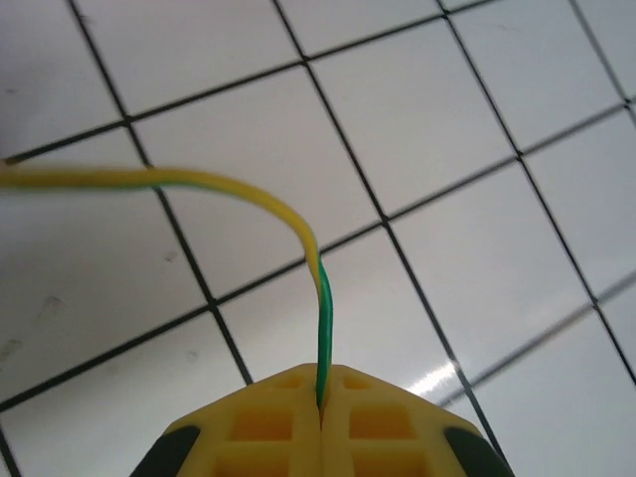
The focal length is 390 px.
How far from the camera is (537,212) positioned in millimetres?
236

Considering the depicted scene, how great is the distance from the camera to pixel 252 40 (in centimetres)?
21.3

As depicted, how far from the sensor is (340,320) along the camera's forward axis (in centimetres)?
20.1

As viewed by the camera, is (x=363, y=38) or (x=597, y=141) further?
(x=597, y=141)

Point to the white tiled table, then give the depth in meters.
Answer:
[477,199], 0.229 meters

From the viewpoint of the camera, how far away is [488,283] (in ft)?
0.728

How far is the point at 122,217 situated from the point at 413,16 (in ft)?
0.669

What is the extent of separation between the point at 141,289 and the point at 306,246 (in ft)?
0.265

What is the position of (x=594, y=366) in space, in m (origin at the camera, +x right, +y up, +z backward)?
(0.164, -0.074, -0.229)

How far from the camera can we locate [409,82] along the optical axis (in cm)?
23.1

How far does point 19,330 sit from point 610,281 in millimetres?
320

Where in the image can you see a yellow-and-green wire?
(324, 298)

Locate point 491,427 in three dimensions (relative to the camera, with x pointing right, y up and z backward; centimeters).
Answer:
(9.4, -10.1, -20.9)

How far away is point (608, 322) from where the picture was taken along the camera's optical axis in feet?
0.772

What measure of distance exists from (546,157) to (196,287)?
8.73 inches

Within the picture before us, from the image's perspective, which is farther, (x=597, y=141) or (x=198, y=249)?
(x=597, y=141)

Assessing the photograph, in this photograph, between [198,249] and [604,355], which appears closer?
[198,249]

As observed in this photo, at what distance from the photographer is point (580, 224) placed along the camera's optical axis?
242 mm

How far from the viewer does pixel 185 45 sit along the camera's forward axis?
20.5 cm
